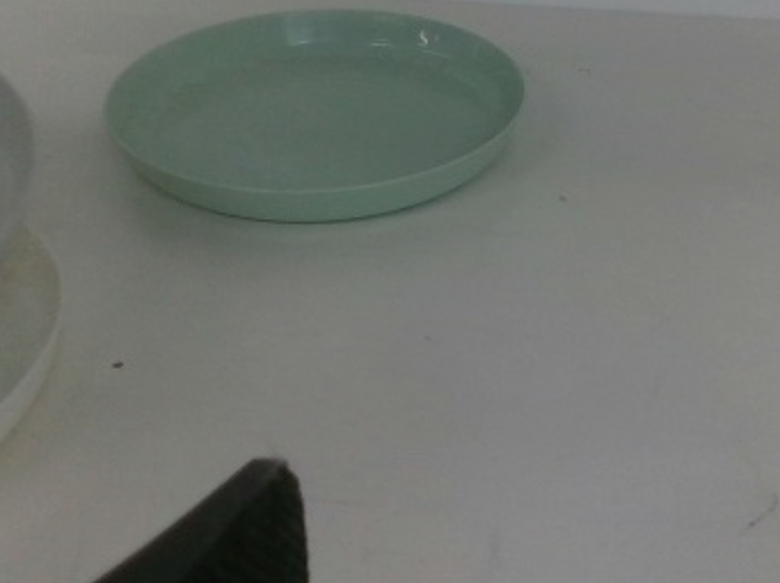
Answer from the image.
### What is the projected distance from the fingertips to the green bowl seen at (314,113) along the approach direction in m?
0.378

### is the gripper right of the green bowl seen at (314,113)
Yes

